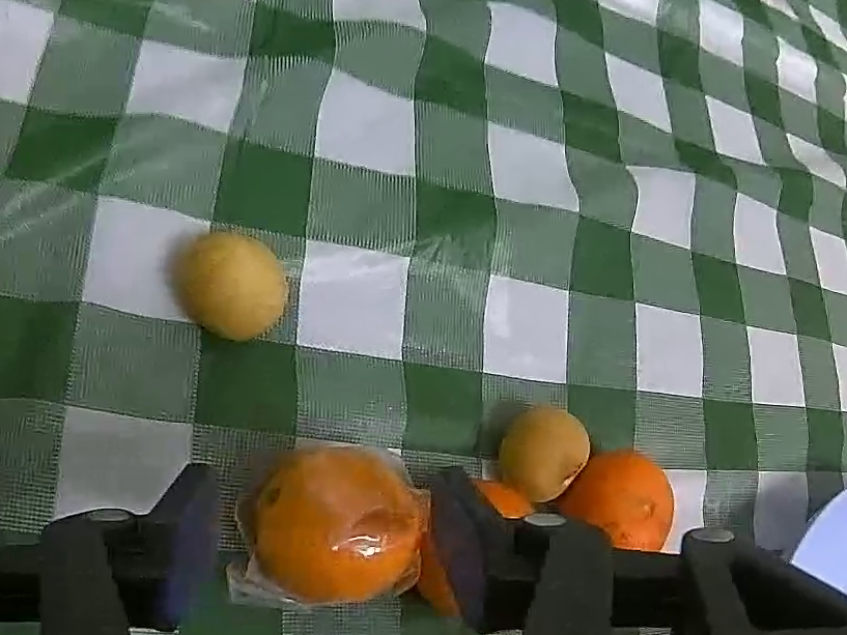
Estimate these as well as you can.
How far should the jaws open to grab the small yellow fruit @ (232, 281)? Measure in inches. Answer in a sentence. A gripper closing on the small yellow fruit @ (232, 281) needs an opening of about 1in.
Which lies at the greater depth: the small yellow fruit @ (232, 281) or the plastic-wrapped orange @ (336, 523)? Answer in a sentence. Of the pair the small yellow fruit @ (232, 281) and the plastic-wrapped orange @ (336, 523), the one farther out is the small yellow fruit.
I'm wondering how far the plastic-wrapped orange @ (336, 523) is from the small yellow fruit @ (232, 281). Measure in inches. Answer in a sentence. The small yellow fruit @ (232, 281) and the plastic-wrapped orange @ (336, 523) are 3in apart.
